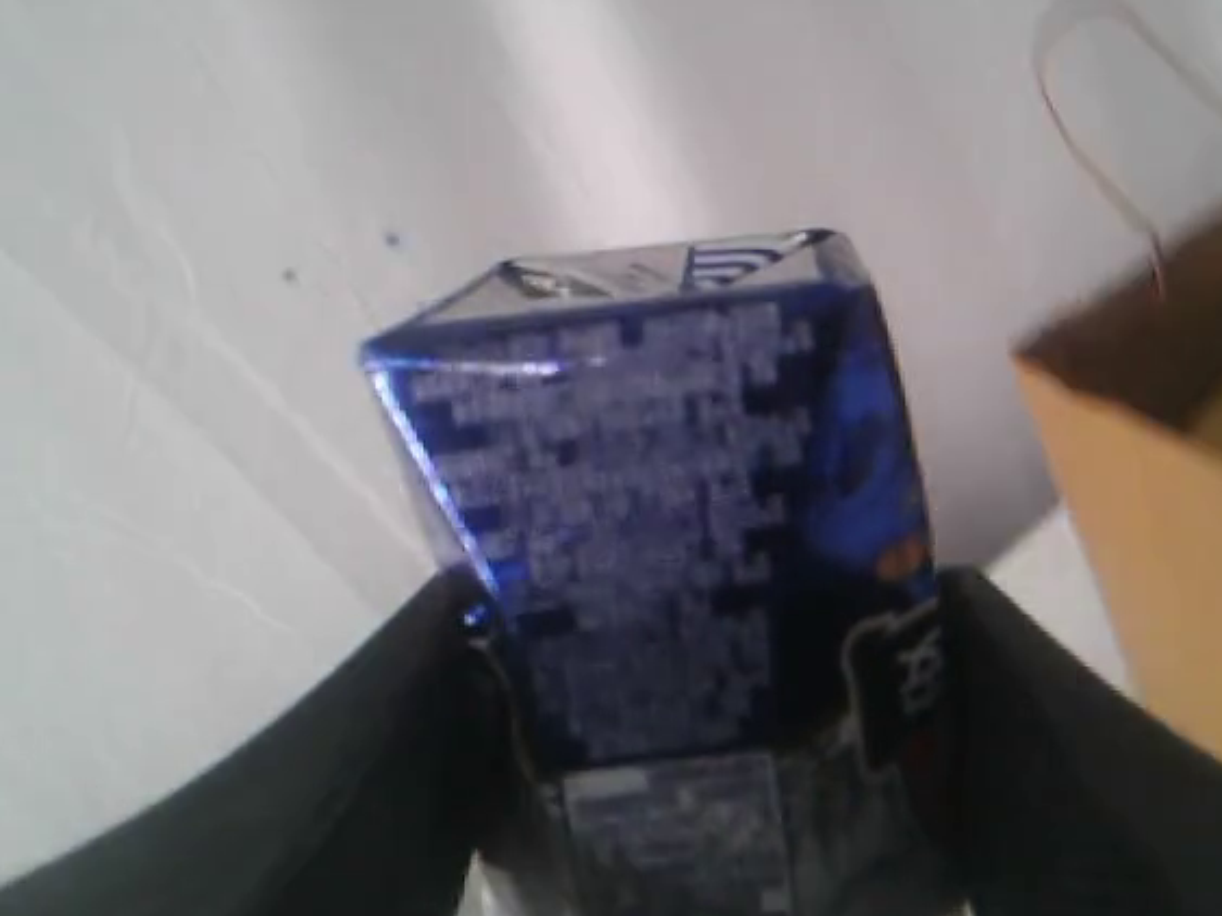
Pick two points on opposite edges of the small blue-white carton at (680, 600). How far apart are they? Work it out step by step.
Physical size ≈ 4.1 cm
Opposite edges: (472, 644), (929, 548)
Apparent size = sqrt((929 - 472)^2 + (644 - 548)^2) = 467 px
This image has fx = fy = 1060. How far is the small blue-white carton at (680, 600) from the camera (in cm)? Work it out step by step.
Depth = focal length * physical size / apparent size = 1060 * 4.1 / 467 = 9.3 cm
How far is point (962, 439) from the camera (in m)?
0.70
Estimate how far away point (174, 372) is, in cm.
59.7
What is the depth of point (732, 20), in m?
0.59
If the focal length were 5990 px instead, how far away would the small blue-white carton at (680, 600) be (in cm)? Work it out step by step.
Depth = focal length * physical size / apparent size = 5990 * 4.1 / 467 = 52.6 cm
